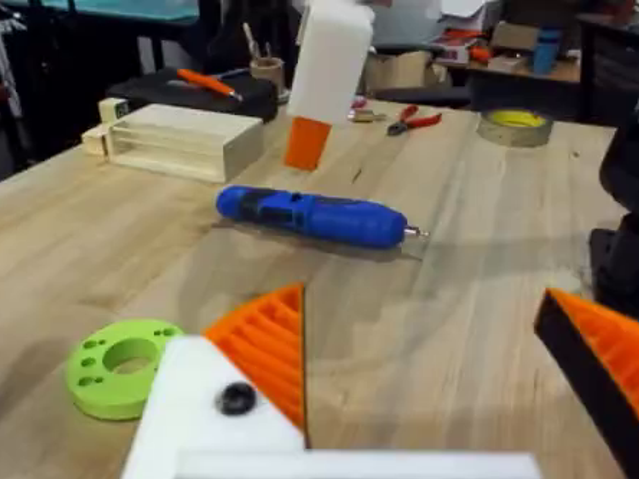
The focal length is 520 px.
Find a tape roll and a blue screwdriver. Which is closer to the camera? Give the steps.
Tape roll: at (515, 128), depth ≈ 76.2 cm
Blue screwdriver: at (353, 222), depth ≈ 51.5 cm
Comparison: 51.5 < 76.2
Answer: blue screwdriver
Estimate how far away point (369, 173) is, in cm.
69.7
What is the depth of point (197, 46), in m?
1.725
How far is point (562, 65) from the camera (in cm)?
199.9
